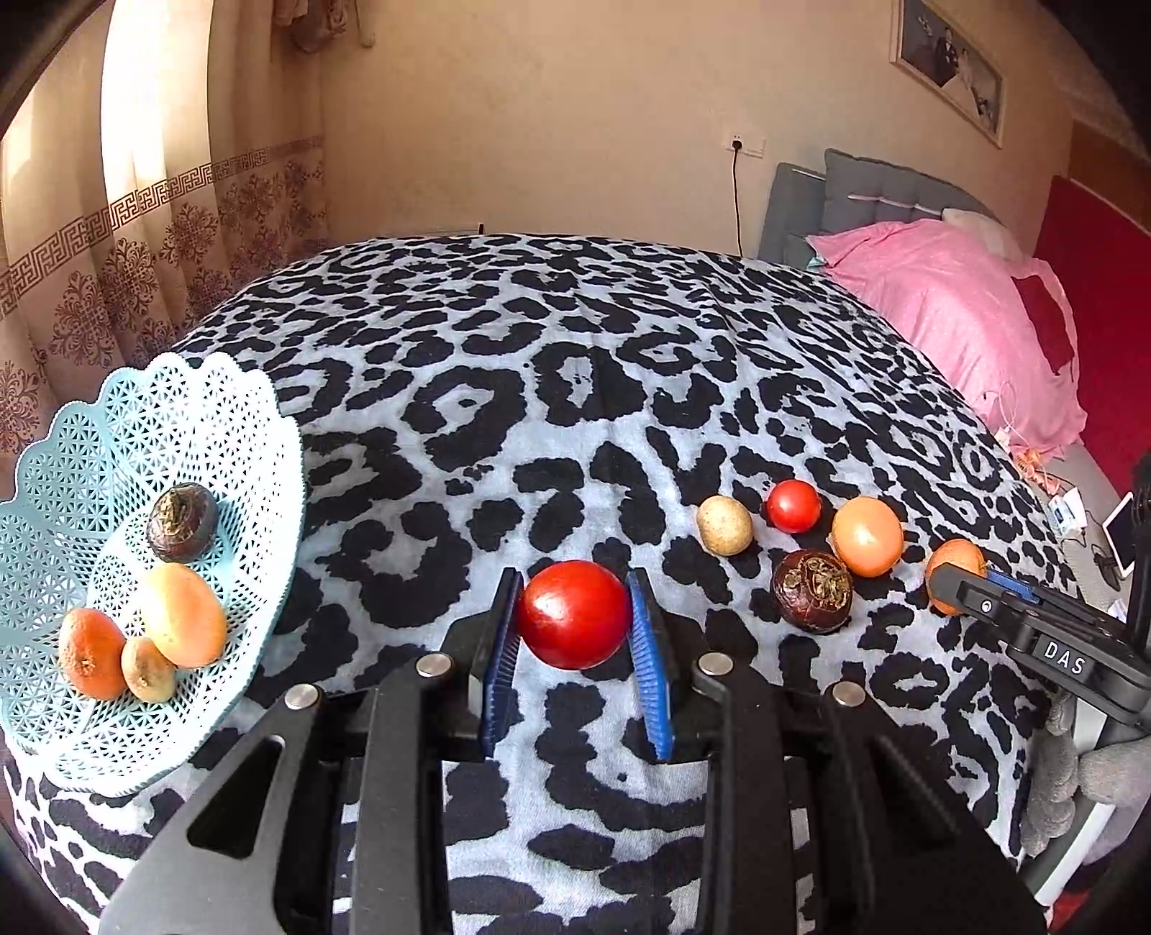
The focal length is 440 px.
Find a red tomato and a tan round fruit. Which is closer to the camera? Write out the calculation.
Red tomato: pixel (573, 608), depth ≈ 10.9 cm
Tan round fruit: pixel (725, 521), depth ≈ 18.5 cm
Comparison: 10.9 < 18.5
Answer: red tomato
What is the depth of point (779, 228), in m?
1.439
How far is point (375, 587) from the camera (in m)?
0.166
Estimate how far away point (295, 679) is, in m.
0.133
